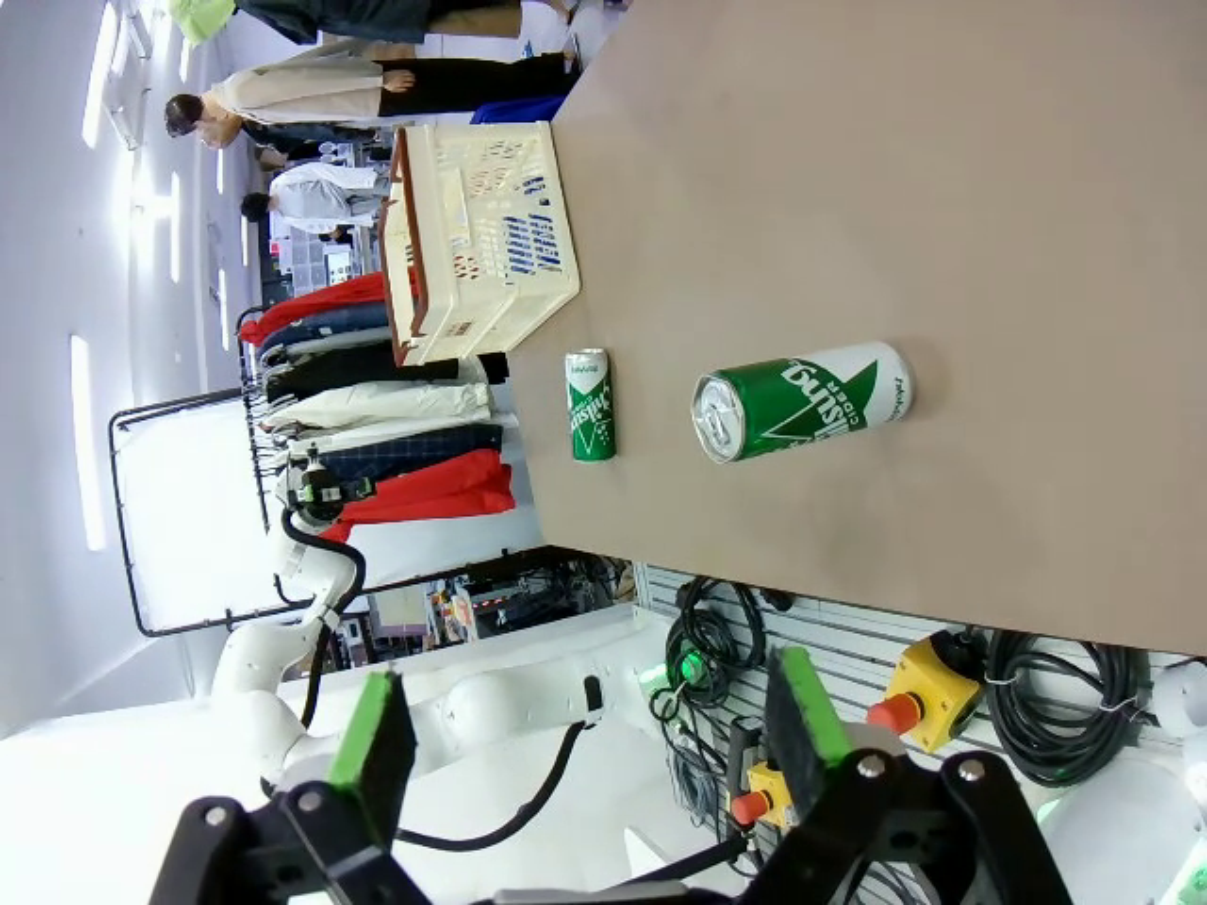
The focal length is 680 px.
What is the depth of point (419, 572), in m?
2.716
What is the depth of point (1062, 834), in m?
0.365
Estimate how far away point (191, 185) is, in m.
5.147
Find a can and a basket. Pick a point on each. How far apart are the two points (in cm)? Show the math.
Can: pixel (768, 406), depth ≈ 34.9 cm
Basket: pixel (476, 227), depth ≈ 80.0 cm
Difference in the image plane ≈ 36.2 cm
Depth difference = 80.0 - 34.9 = 45.1 cm
Total distance = √(difference in the image plane² + depth difference²) = √(36.2² + 45.1²) = 57.8 cm
